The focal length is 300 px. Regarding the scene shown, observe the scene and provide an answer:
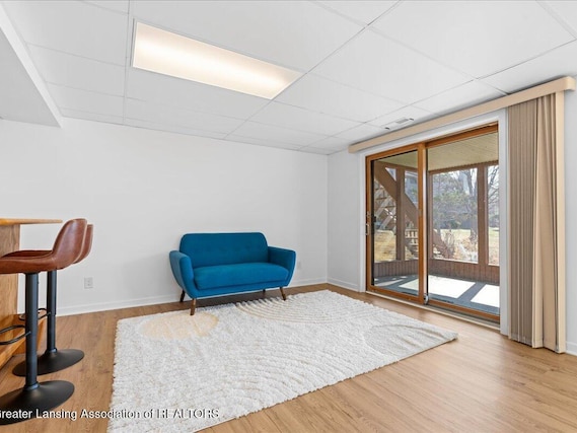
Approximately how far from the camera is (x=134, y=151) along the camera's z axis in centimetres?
374

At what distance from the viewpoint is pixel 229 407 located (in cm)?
168

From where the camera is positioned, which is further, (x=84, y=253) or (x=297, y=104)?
(x=297, y=104)

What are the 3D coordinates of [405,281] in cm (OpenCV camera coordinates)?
(160, 89, 417)

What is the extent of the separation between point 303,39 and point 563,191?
2445 millimetres

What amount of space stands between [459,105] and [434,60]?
1.11 metres

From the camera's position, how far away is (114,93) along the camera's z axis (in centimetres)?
280

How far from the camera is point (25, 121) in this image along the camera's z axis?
10.4ft

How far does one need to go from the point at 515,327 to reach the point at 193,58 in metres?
3.60

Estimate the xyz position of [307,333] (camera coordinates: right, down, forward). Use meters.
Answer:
(0.17, 1.08, 2.79)

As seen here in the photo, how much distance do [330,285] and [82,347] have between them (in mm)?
3499

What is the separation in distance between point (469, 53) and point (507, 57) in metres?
0.32

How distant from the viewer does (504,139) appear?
9.65 ft

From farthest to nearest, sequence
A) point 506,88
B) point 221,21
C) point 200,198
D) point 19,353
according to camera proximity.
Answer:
point 200,198 → point 506,88 → point 19,353 → point 221,21

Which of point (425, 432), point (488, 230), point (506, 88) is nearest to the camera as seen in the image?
point (425, 432)

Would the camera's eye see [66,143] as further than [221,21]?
Yes

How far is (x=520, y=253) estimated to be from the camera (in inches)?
108

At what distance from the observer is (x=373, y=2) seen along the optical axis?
1670mm

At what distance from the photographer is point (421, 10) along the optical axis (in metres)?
1.74

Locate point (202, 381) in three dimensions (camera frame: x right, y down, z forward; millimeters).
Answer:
(-556, 1064, 1931)

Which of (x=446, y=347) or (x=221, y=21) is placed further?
(x=446, y=347)

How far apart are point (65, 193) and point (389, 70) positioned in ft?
11.8

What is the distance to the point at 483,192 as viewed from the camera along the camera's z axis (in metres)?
3.40
